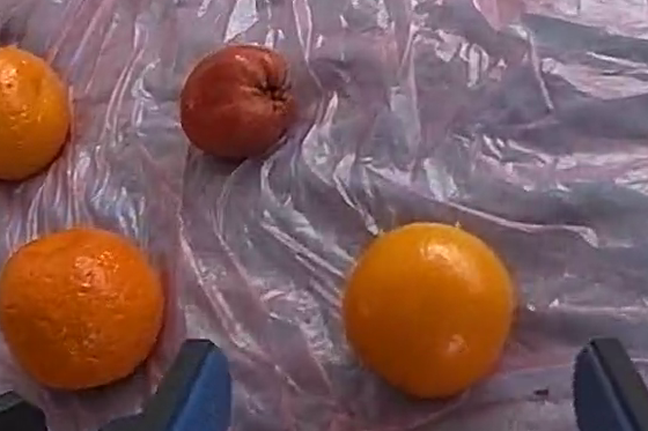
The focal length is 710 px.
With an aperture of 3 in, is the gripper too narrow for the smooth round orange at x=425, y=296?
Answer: Nope.
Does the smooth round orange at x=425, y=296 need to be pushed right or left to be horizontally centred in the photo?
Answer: Left.
